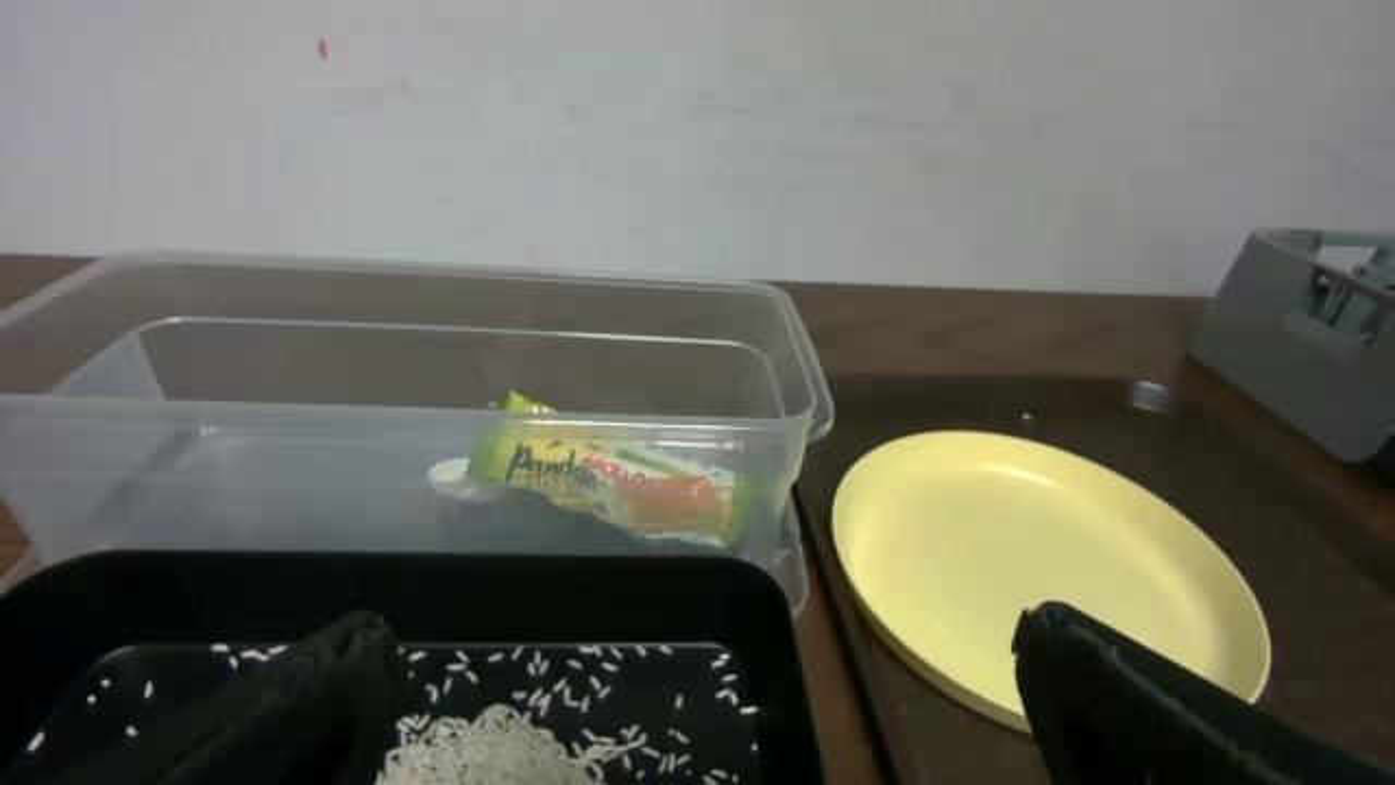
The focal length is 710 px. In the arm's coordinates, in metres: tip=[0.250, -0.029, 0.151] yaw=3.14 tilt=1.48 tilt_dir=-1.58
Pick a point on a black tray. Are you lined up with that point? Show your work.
Black tray: pixel (118, 618)
Spot straight below the gripper: below the picture
Gap right in the picture ≈ -0.200 m
Gap up in the picture ≈ 0.114 m
Picture right, in the arm's axes = (cos(yaw), sin(yaw)) = (cos(3.14), sin(3.14)) = (-1.000, 0.002)
Picture up, in the arm's axes = (-sin(yaw), cos(yaw)) = (-0.002, -1.000)
Move = gap right × picture right + gap up × picture up = -0.200 × (-1.000, 0.002) + 0.114 × (-0.002, -1.000) = (0.200, -0.114) m
Goal = tip + move = (0.250, -0.029) + (0.200, -0.114) = (0.450, -0.143) m
Distance to move = √(0.200² + (-0.114)²) = 0.230 m
Lined up (within 0.02 m)? 0.230 ≥ 0.02, so no
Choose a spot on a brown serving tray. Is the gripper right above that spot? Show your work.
Brown serving tray: pixel (1315, 559)
Spot straight below the gripper: below the picture
Gap right in the picture ≈ 0.333 m
Gap up in the picture ≈ 0.201 m
Picture right, in the arm's axes = (cos(yaw), sin(yaw)) = (cos(3.14), sin(3.14)) = (-1.000, 0.002)
Picture up, in the arm's axes = (-sin(yaw), cos(yaw)) = (-0.002, -1.000)
Move = gap right × picture right + gap up × picture up = 0.333 × (-1.000, 0.002) + 0.201 × (-0.002, -1.000) = (-0.333, -0.200) m
Goal = tip + move = (0.250, -0.029) + (-0.333, -0.200) = (-0.083, -0.229) m
Distance to move = √((-0.333)² + (-0.200)²) = 0.388 m
Lined up (within 0.02 m)? 0.388 ≥ 0.02, so no
